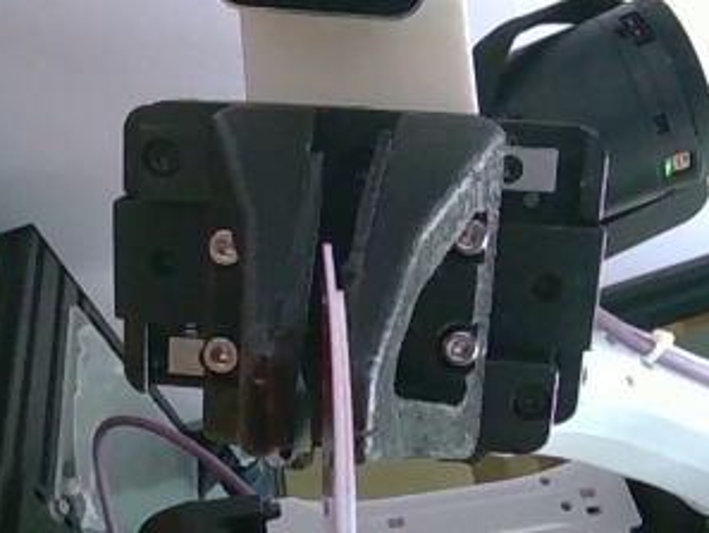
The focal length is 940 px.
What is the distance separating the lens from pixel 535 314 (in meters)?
0.196

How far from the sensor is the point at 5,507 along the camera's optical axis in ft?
1.681

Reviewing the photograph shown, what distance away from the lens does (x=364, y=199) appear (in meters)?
0.150

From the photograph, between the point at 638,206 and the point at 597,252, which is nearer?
the point at 597,252

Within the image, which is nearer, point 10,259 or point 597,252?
point 597,252

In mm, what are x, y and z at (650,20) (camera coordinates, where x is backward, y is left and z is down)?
(-262, -81, -67)

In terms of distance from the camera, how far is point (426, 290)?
0.573 ft

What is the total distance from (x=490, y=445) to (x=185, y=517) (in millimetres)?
315

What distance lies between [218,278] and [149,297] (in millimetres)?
26

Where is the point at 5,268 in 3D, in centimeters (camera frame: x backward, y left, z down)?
(-65.7, 24.8, 0.2)

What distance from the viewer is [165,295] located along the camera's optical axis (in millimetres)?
199

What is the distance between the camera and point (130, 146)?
0.186m

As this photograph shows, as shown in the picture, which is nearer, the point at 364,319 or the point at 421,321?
the point at 364,319

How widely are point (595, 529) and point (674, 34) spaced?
292mm

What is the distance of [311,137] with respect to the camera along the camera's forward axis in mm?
170

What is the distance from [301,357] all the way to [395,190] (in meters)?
0.040

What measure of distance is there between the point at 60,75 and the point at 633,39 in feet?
1.466

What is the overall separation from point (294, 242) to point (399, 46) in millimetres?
67

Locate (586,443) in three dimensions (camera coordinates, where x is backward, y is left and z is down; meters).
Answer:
(-0.380, -0.094, 0.072)

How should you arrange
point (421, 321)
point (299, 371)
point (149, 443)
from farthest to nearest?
1. point (149, 443)
2. point (421, 321)
3. point (299, 371)

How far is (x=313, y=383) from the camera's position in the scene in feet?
0.406

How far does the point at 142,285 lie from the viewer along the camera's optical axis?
0.651 ft

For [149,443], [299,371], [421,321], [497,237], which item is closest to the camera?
[299,371]
